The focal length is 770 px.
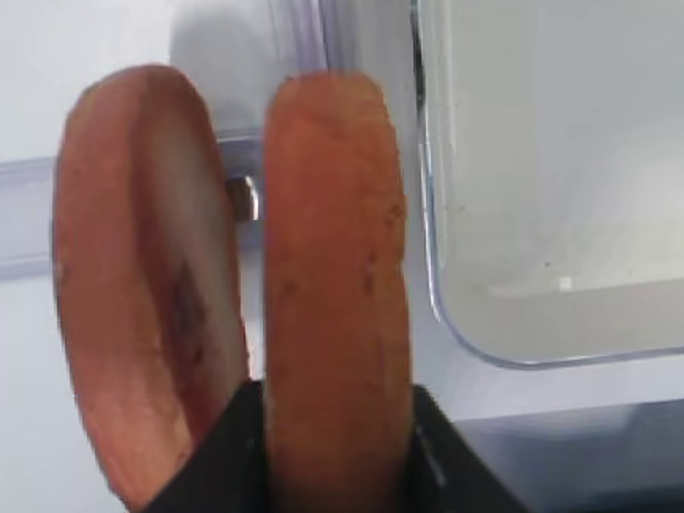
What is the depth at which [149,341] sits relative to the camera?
0.427 ft

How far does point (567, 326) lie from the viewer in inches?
9.00

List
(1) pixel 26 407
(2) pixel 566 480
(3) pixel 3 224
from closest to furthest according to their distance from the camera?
(3) pixel 3 224 < (1) pixel 26 407 < (2) pixel 566 480

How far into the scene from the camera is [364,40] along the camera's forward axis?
7.96 inches

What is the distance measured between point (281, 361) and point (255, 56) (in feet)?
0.439

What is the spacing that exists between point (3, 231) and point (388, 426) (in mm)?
172

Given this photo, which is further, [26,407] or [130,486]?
[26,407]

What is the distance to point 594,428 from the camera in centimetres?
49.4

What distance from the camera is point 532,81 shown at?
208 millimetres

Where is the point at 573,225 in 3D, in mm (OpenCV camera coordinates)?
(68, -9, 228)

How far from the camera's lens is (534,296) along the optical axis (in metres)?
0.238

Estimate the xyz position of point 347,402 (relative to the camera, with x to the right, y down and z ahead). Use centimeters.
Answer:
(0.1, 1.6, 8.8)

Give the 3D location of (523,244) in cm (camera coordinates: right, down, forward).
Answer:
(5.4, -0.4, 23.0)

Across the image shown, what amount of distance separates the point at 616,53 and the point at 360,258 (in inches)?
5.77

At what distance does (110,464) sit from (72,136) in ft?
0.194

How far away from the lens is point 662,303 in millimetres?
231

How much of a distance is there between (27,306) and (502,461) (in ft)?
1.194

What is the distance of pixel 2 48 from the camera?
0.202 meters

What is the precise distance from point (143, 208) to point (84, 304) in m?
0.019

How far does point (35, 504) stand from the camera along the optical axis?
0.884 ft

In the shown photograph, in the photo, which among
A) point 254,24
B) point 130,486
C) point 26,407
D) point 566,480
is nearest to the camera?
point 130,486

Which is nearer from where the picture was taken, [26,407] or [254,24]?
[254,24]

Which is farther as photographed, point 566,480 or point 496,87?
point 566,480
